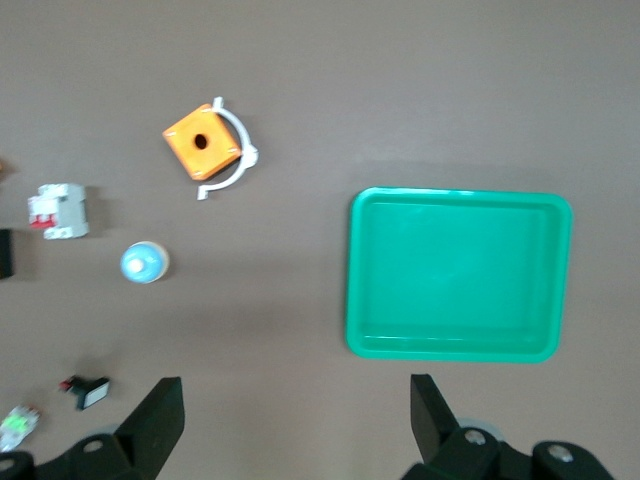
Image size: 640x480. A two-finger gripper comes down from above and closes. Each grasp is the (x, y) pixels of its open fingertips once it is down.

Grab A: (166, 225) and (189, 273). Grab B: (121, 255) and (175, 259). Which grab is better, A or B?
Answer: B

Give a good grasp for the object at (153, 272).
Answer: [[138, 236], [158, 285]]

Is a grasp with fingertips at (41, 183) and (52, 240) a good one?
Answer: Yes

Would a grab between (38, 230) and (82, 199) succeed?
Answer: Yes

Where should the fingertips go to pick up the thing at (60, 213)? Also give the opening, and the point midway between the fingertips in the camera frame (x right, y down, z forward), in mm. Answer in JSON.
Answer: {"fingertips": [[29, 200], [86, 227]], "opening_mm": 90, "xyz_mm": [-384, -40, 557]}

